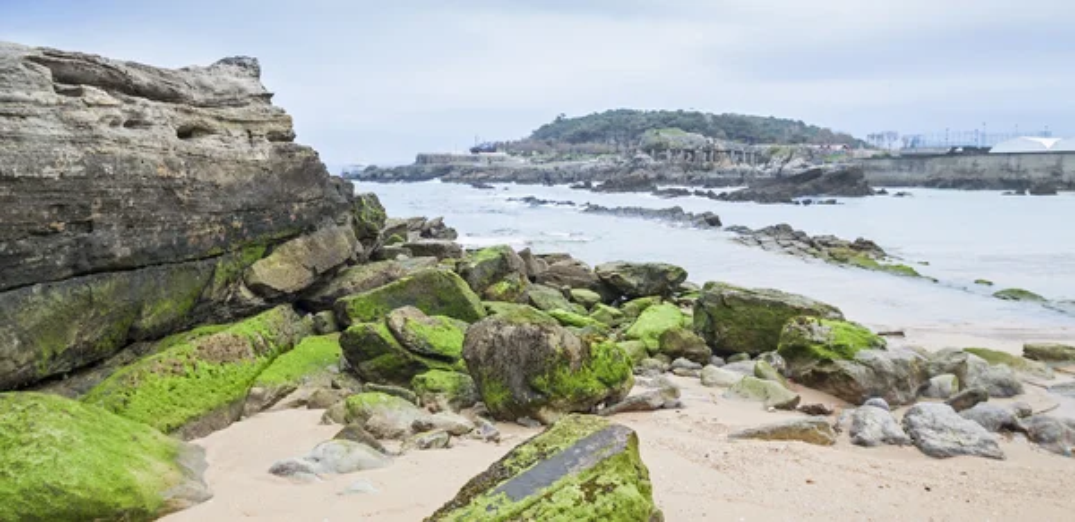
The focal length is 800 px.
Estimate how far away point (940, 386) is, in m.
8.03
